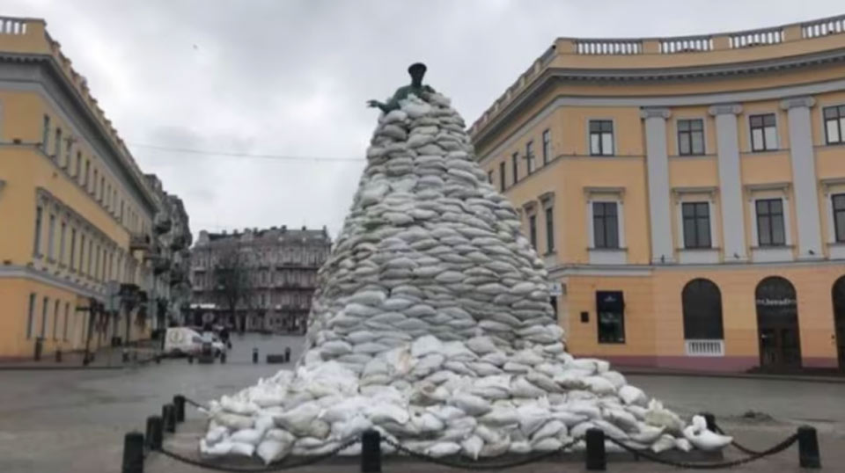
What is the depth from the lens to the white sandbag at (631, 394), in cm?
989.1
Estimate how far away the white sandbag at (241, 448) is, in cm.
863.3
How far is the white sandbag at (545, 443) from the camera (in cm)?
889.8
